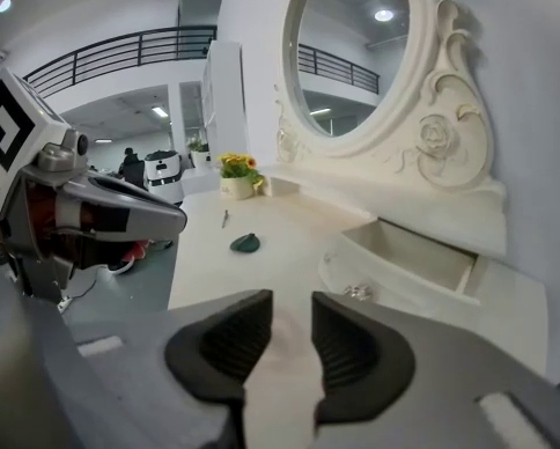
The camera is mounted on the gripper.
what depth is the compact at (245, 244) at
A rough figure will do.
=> 31 cm
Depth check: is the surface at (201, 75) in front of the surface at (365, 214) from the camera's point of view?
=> no
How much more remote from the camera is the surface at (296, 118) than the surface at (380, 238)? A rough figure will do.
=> 26 cm
